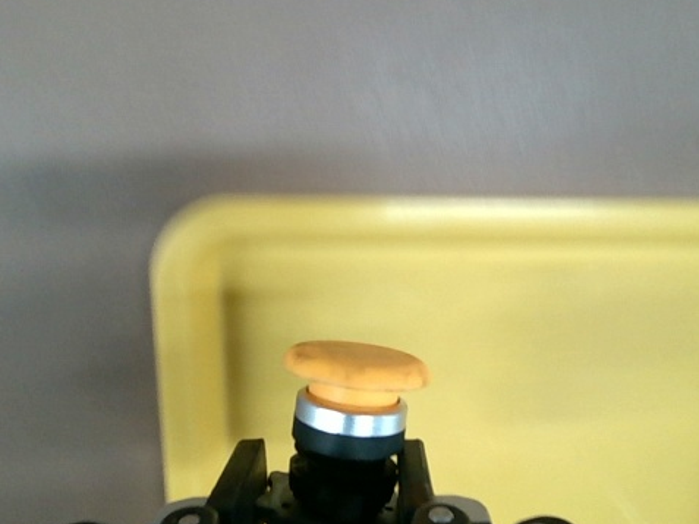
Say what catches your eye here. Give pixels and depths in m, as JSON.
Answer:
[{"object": "tray floor", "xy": [598, 348], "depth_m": 0.287}, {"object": "black yellow-capped button", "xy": [352, 407], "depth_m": 0.139}]

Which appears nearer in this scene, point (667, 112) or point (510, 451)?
point (667, 112)

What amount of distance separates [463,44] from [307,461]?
19.6 centimetres

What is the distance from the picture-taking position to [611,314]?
283mm

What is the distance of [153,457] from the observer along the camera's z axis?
0.955ft

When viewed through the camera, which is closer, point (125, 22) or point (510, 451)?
point (125, 22)

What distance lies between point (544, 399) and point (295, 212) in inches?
6.43

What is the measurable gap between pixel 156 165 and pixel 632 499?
30.4 cm

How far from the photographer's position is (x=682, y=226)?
0.843 feet

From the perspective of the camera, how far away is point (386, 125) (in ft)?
0.852

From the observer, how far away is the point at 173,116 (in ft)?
0.842

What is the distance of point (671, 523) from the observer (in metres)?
0.311

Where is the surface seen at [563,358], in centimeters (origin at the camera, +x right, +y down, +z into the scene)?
(11.0, 5.0, 28.7)

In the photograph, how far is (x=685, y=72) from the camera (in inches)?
10.18

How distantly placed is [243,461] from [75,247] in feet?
0.552

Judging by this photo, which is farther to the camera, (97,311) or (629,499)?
(629,499)

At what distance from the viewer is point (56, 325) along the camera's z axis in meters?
0.275

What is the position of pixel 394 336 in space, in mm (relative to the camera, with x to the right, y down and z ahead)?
(23, 37, 282)
